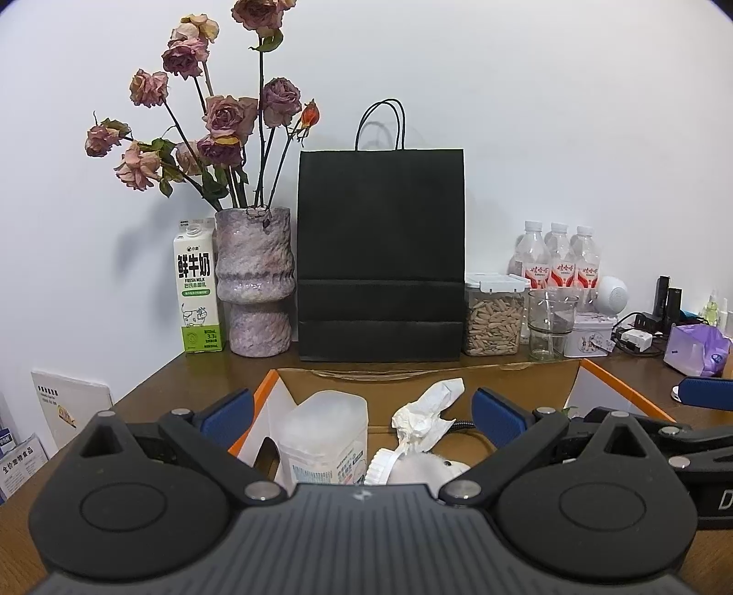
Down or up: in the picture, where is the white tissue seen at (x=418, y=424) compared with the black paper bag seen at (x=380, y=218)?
down
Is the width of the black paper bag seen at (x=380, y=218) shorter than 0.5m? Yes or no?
yes
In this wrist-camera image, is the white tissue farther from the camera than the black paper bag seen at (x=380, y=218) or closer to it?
closer
